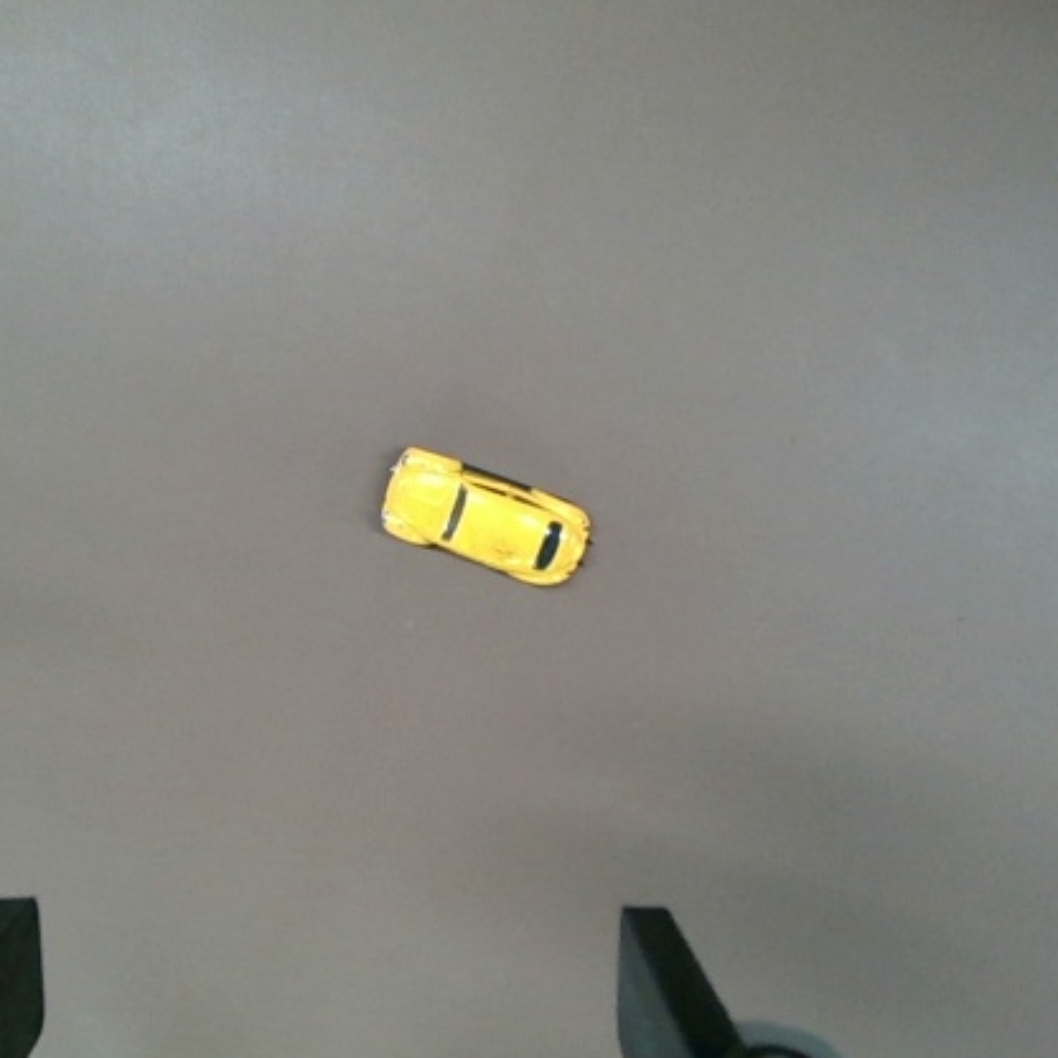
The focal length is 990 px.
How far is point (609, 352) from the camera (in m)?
0.503
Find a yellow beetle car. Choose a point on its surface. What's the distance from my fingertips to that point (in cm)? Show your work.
Where the fingertips would meet: at (338, 926), depth ≈ 16.4 cm
Yellow beetle car: at (456, 507), depth ≈ 49.5 cm
Ahead = object depth − fingertip depth = 49.5 − 16.4 = 33.1 cm
Right of the fingertips ≈ 3.8 cm
Down from the fingertips ≈ -9.0 cm
Distance = √(ahead² + right² + down²) = √(33.1² + 3.8² + (-9.0)²) = 34.5 cm
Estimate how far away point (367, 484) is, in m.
0.527
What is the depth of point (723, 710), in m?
0.530
